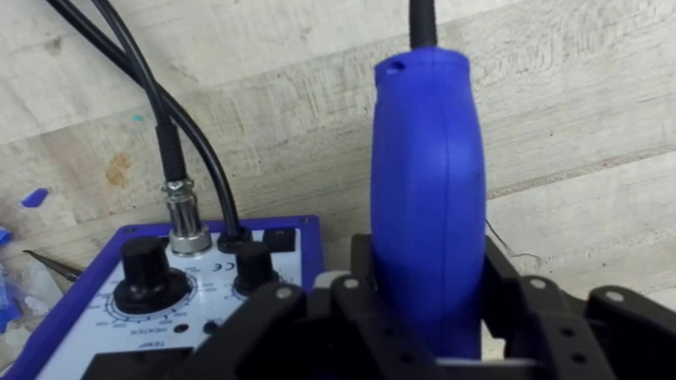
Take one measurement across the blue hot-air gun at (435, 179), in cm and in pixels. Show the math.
Actual size ≈ 3.4 cm
Opposite edges: (370, 179), (485, 179)
Size in pixels = 485 - 370 = 115 px
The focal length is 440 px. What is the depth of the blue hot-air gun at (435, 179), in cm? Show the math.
Distance from the camera = focal length * actual size / size in pixels = 440 * 3.4 / 115 = 13.0 cm
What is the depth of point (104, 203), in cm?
22.2
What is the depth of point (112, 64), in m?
0.196
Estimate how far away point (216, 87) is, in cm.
20.4
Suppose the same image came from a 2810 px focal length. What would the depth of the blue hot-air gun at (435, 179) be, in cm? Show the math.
Distance from the camera = focal length * actual size / size in pixels = 2810 * 3.4 / 115 = 83.1 cm
